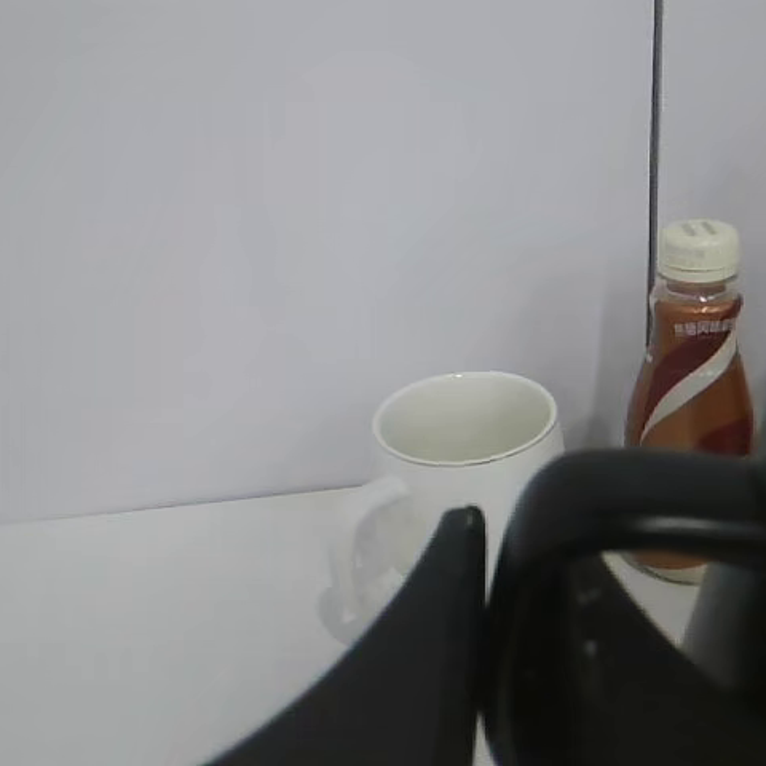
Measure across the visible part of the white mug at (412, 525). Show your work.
Actual span ≈ 13.9 cm
Edge pixels: (346, 638), (504, 372)
Apparent span = √((504 − 346)² + (638 − 372)²) = 309 px
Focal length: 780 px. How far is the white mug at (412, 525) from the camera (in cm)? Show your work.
Distance from the camera = focal length × actual span / apparent span = 780 × 13.9 / 309 = 35.1 cm
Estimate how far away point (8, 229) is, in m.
0.37
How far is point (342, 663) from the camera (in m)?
0.08
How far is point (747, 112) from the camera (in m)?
0.39
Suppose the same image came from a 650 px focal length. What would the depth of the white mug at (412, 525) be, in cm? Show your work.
Distance from the camera = focal length × actual span / apparent span = 650 × 13.9 / 309 = 29.2 cm
